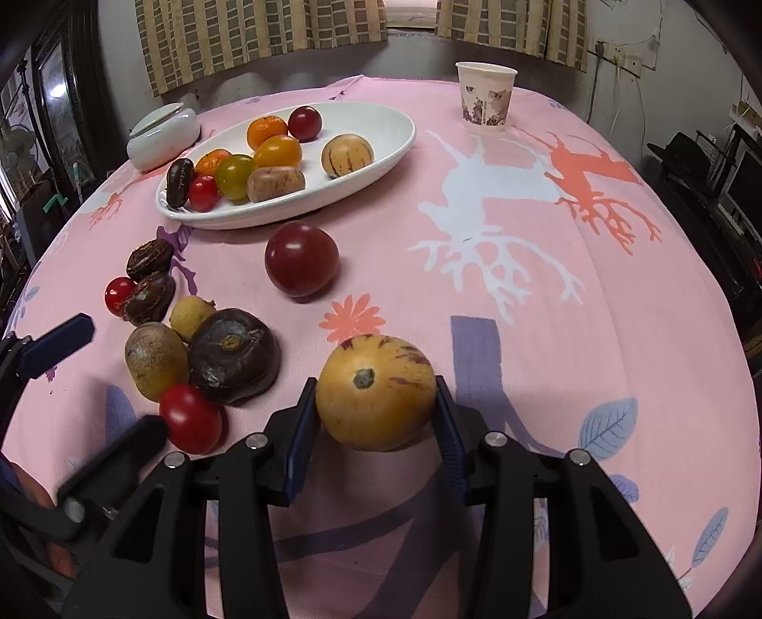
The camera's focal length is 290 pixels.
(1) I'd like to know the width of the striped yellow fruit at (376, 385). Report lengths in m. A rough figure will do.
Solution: 0.04 meters
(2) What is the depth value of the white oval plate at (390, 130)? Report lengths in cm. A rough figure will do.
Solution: 25 centimeters
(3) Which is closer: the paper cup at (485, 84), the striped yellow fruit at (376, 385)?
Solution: the striped yellow fruit
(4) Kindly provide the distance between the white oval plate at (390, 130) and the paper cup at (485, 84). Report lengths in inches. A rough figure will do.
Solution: 5 inches
